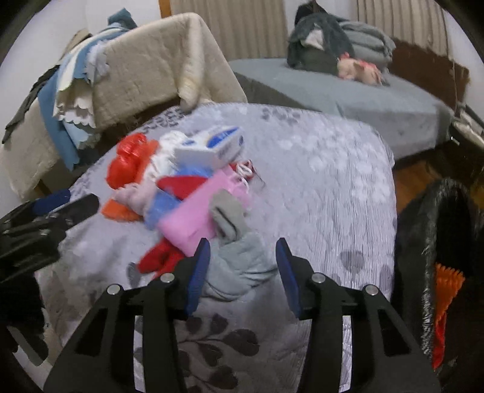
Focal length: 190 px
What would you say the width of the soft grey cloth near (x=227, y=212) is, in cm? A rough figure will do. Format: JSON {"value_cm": 2}
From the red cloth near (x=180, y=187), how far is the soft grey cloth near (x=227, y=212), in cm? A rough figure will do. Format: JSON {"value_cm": 6}
